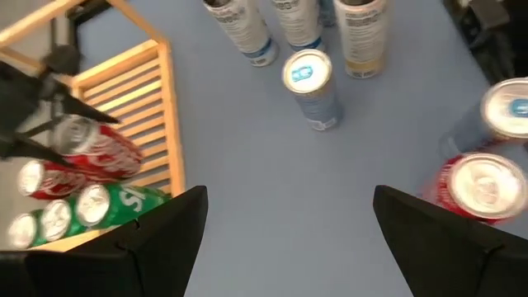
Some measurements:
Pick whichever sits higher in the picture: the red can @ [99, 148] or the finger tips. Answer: In the picture, the red can @ [99, 148] appears higher than the finger tips.
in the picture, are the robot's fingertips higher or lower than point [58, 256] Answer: In the picture, the robot's fingertips appear higher than point [58, 256].
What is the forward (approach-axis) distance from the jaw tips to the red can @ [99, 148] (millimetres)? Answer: Estimated 226 mm.
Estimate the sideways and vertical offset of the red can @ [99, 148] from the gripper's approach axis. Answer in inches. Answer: It's 9.0 in left and 2.3 in down in the gripper's frame.
